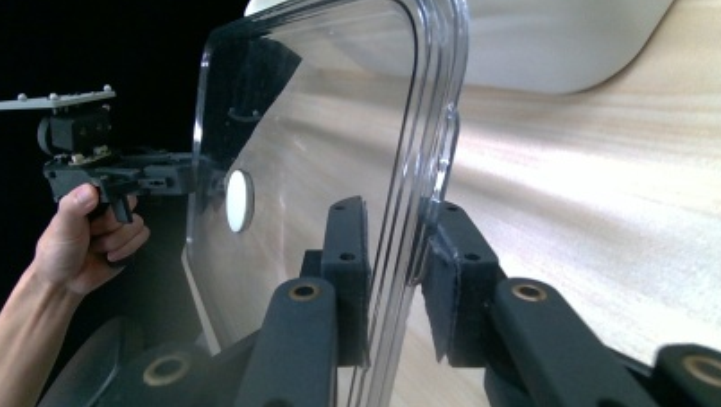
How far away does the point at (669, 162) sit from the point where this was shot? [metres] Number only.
0.123
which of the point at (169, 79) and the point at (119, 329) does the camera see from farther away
point at (169, 79)
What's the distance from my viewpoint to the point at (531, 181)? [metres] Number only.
0.152
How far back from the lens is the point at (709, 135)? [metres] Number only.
0.119
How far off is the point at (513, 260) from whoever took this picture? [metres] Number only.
0.143
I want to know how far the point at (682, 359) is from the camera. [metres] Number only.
0.054
